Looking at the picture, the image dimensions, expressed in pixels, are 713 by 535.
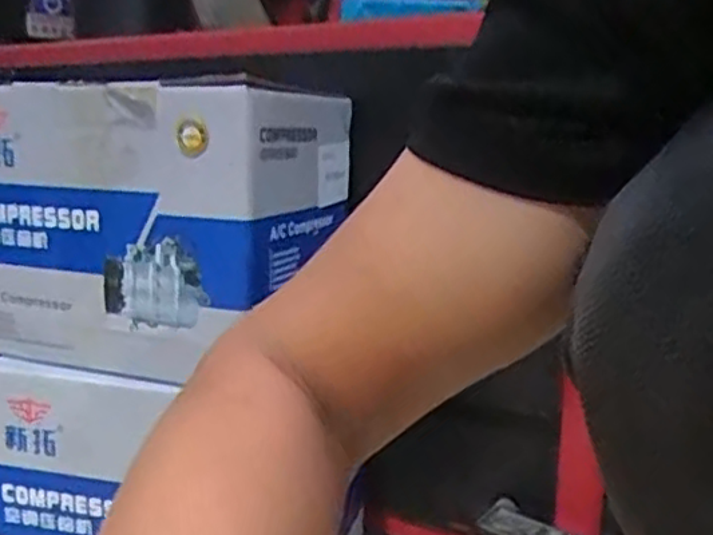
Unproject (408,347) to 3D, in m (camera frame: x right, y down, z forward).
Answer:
(0.019, 0.029, 0.285)

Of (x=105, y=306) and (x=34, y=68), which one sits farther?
(x=34, y=68)

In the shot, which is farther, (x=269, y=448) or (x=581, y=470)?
(x=581, y=470)

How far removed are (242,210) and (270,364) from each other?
0.263 metres

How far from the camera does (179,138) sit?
1.781ft

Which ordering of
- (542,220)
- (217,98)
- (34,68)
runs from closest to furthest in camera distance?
1. (542,220)
2. (217,98)
3. (34,68)

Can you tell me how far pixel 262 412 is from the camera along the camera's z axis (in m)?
0.280

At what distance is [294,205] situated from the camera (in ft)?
1.987

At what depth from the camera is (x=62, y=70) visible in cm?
96.9

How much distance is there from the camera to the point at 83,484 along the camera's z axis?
1.973 feet

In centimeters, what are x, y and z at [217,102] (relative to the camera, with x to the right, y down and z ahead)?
(-9.6, -11.4, 54.1)

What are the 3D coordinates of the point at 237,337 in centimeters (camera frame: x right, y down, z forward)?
(-4.8, 2.8, 31.7)

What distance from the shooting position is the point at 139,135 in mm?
555

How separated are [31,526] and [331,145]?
0.392 meters

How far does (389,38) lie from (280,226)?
12.52 inches

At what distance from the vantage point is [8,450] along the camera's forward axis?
0.612 m

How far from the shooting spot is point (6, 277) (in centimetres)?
62.5

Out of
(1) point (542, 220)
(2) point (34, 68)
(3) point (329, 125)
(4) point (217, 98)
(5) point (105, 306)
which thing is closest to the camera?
(1) point (542, 220)

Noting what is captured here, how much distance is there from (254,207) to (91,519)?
11.00 inches

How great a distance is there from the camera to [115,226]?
578 mm

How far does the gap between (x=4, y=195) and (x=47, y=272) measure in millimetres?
68

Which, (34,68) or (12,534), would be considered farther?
(34,68)

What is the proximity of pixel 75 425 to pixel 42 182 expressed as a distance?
0.187 m
